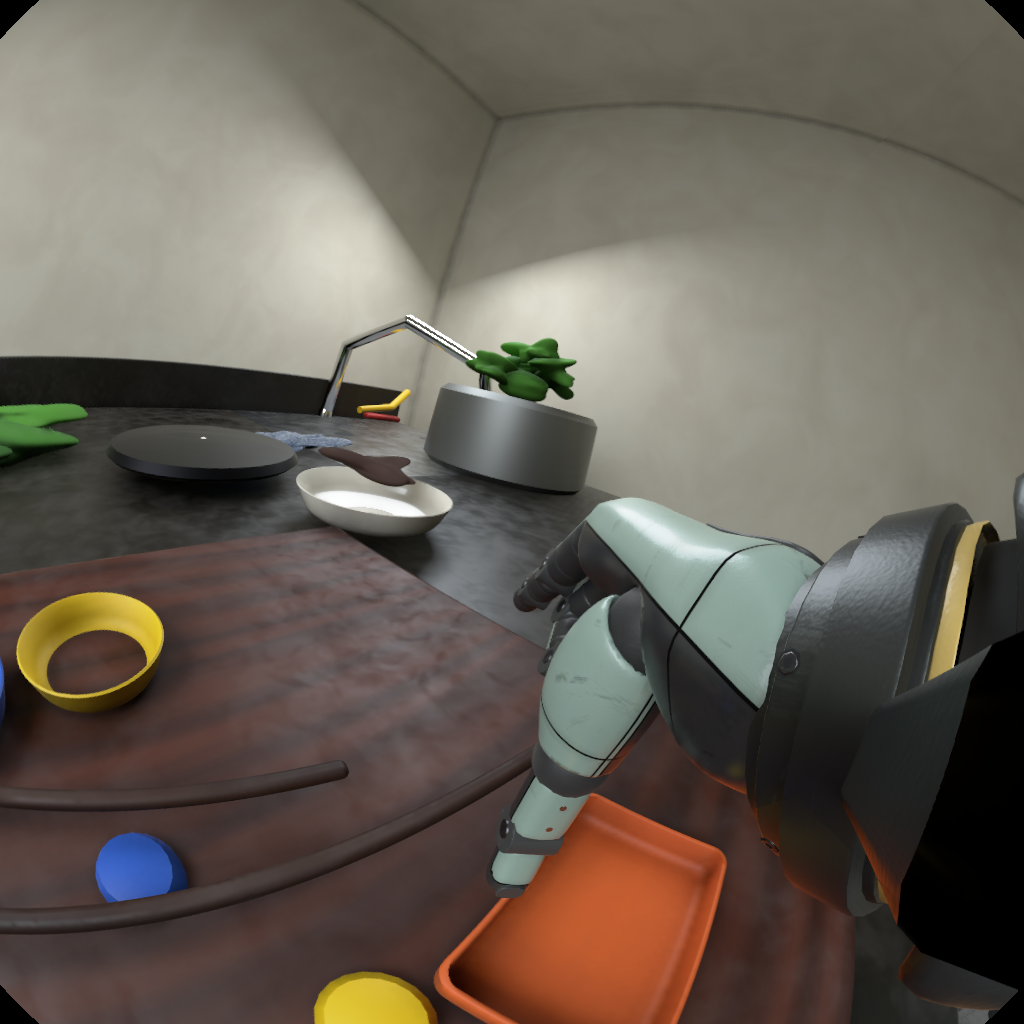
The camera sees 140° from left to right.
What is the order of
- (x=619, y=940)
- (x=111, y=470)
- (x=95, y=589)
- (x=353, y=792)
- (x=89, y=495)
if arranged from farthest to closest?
1. (x=111, y=470)
2. (x=89, y=495)
3. (x=95, y=589)
4. (x=353, y=792)
5. (x=619, y=940)

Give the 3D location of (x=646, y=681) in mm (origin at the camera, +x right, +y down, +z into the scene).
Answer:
(28, 36, 81)

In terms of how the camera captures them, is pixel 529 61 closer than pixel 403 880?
No

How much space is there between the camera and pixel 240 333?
1531 mm

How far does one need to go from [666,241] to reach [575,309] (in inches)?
24.33

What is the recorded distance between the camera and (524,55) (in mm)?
1368

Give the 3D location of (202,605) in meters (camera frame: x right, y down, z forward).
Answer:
(-0.244, 0.074, 0.263)

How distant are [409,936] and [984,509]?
7.845 ft

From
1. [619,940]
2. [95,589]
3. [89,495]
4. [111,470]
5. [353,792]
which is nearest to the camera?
[619,940]

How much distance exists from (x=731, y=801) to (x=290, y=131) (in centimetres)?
251.1

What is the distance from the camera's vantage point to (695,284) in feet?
5.539

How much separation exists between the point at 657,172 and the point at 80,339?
2.834m

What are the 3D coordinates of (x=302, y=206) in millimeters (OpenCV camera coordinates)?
(-1012, -1475, 1474)

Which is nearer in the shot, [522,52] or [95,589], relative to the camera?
[95,589]

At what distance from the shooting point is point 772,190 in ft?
4.524

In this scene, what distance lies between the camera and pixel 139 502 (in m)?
0.425

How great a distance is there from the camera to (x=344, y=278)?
1.868 metres

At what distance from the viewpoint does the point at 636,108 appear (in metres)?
1.627

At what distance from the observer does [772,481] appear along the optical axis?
162.1 centimetres

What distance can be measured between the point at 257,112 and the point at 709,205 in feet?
7.314

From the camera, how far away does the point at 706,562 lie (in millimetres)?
71

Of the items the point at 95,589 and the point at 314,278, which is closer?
the point at 95,589

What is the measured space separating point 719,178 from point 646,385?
126.3 centimetres
